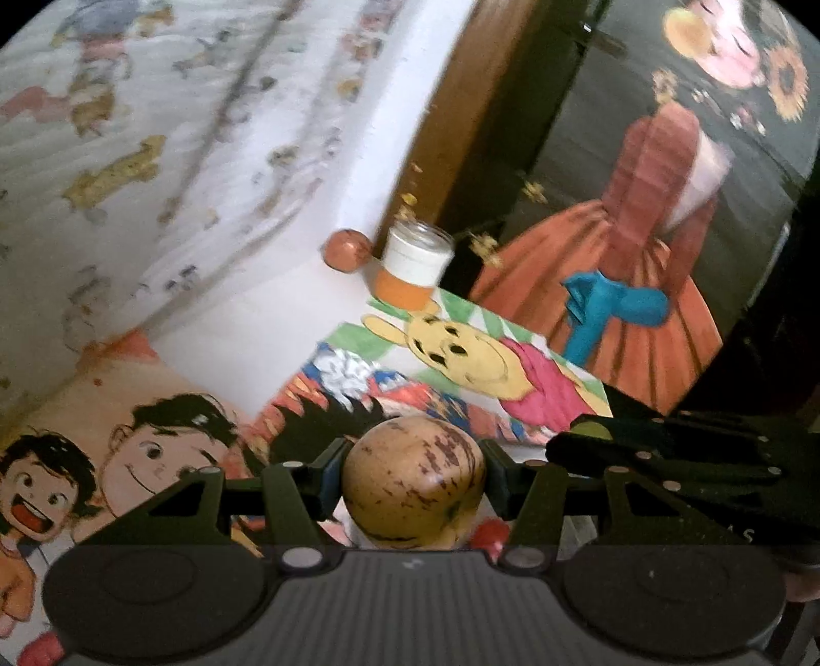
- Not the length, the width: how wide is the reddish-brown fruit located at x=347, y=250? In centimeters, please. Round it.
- about 7 cm
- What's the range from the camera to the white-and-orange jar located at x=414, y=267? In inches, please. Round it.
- about 18 in
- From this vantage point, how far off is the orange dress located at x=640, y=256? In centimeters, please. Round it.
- about 67 cm
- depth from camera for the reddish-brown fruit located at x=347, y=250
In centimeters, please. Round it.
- about 51 cm
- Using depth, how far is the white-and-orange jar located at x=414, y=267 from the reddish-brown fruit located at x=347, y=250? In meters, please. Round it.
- about 0.11 m
